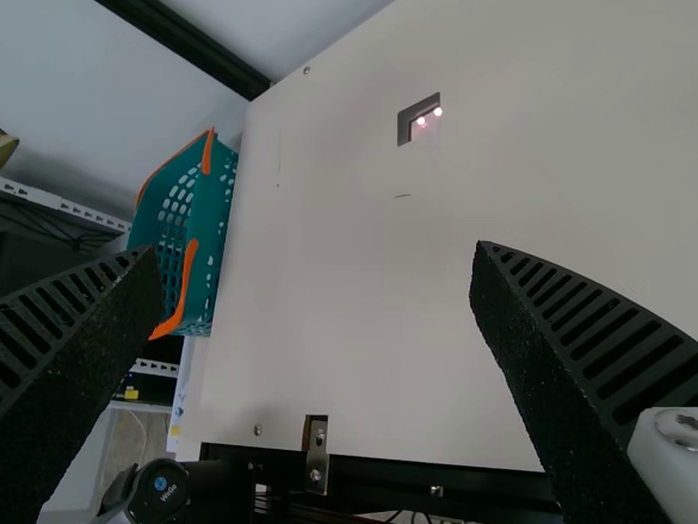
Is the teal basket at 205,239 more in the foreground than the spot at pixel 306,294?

No

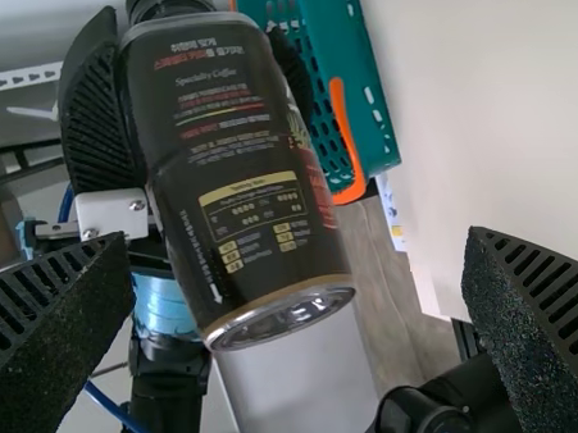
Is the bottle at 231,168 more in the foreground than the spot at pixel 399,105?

Yes

